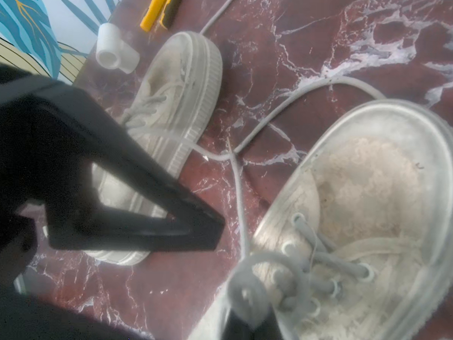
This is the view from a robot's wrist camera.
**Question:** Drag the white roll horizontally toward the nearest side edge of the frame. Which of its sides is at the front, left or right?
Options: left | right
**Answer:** left

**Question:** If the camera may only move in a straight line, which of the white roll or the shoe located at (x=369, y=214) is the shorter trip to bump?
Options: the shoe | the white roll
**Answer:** the shoe

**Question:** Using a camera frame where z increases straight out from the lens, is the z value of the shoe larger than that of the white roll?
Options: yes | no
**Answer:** no

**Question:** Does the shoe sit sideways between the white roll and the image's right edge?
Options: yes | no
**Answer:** yes

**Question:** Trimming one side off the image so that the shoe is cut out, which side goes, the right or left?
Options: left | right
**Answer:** right

